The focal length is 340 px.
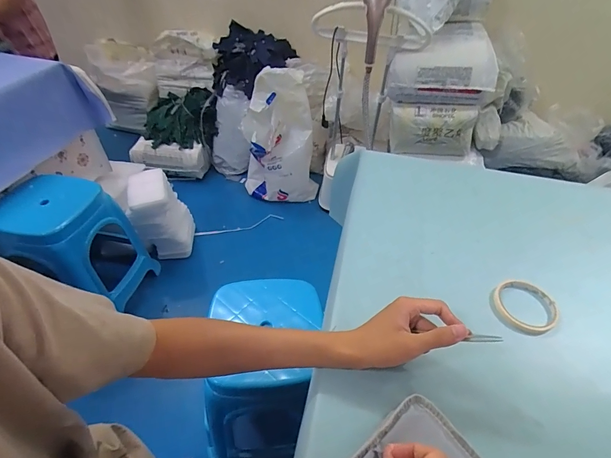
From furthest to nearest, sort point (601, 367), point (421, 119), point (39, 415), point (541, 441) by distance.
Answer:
point (421, 119), point (601, 367), point (541, 441), point (39, 415)

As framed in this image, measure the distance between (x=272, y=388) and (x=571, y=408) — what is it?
0.490m

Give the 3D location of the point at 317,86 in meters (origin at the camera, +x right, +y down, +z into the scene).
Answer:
(0.063, -0.738, 1.769)

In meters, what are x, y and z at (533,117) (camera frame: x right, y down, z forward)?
(1.076, -0.529, 1.617)

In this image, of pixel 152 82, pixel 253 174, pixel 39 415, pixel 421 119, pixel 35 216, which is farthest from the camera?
pixel 152 82

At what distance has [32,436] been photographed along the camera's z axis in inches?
13.09

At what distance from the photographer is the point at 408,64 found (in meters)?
1.342

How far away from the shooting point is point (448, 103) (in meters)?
1.383

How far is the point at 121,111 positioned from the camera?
212.0cm

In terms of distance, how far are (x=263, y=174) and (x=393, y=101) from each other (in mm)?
729

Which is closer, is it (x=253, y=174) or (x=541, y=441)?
(x=541, y=441)

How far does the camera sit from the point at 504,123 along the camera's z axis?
5.147 ft

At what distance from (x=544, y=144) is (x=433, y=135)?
20.57 inches

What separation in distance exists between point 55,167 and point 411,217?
4.223 ft

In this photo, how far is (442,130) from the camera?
4.648 feet

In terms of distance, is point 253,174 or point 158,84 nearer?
point 253,174

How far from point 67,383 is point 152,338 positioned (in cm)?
9.2

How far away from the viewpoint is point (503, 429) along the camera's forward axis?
405 millimetres

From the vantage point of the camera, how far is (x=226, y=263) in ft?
5.106

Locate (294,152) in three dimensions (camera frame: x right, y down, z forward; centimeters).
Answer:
(-5.5, -37.7, 168.5)

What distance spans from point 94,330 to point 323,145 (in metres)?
1.726

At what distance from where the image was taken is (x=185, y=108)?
1.895 m
